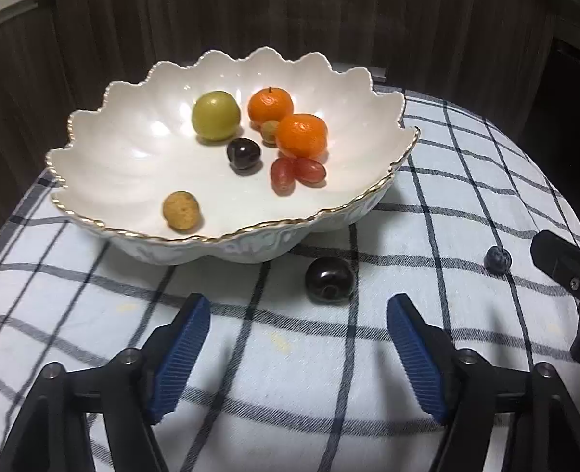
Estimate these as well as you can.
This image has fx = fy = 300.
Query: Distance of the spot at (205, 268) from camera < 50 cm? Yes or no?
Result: Yes.
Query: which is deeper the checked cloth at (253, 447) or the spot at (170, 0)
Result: The spot at (170, 0).
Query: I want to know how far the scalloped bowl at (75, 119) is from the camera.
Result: 19.4 cm.
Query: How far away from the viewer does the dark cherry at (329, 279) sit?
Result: 16.0 cm.
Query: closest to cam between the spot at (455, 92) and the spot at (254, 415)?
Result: The spot at (254, 415).
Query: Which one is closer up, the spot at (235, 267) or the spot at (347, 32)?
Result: The spot at (235, 267).
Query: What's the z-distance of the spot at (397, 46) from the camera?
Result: 53.4 cm.
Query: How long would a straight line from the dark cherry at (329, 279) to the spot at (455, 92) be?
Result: 68.5 cm.
